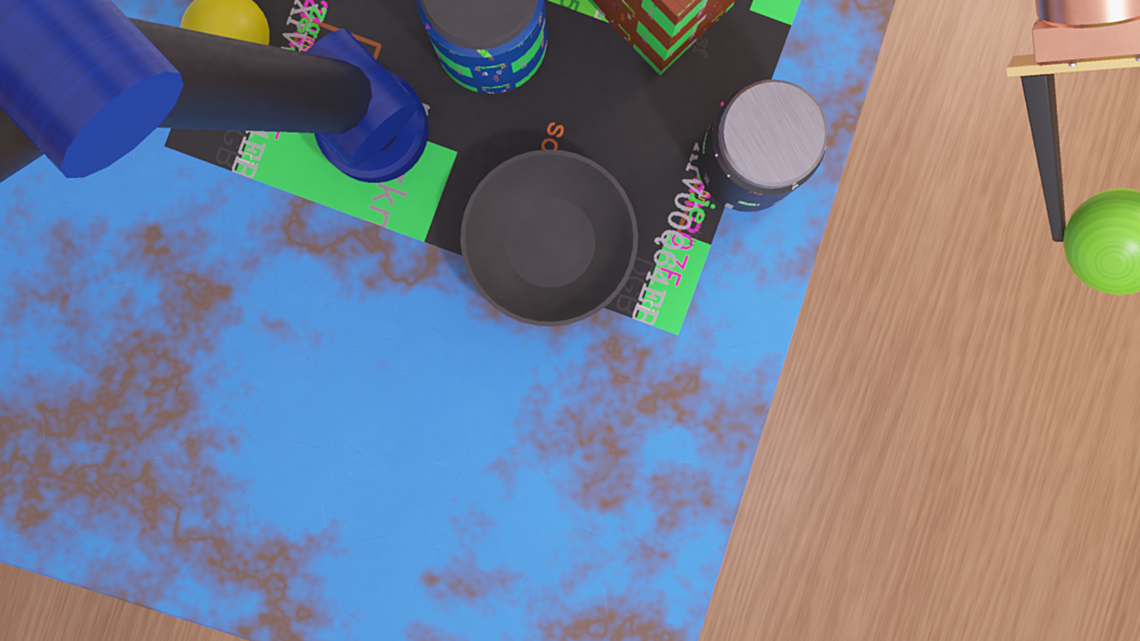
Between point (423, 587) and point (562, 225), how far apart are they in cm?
25.9

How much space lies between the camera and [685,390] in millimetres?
937

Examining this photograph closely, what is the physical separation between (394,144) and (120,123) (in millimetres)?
411

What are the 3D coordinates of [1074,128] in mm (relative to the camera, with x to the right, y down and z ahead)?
(610, -233, 1693)

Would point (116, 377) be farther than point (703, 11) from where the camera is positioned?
Yes

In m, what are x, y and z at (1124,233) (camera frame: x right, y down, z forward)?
(0.306, -0.048, 0.772)

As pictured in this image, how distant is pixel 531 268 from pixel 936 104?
92.0cm

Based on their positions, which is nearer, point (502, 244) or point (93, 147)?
point (93, 147)

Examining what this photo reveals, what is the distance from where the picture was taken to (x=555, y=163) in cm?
91.3

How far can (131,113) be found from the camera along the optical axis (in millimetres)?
501

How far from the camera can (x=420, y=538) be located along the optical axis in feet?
3.07

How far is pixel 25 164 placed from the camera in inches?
21.57

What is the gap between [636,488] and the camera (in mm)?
935

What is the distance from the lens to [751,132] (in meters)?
0.81

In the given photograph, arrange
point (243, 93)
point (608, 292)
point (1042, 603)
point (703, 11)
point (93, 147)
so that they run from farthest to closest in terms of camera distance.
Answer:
point (1042, 603) > point (608, 292) > point (703, 11) > point (243, 93) > point (93, 147)

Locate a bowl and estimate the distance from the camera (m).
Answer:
(549, 237), 0.936 m

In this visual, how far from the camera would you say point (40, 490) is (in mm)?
936

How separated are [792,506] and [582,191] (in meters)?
0.85
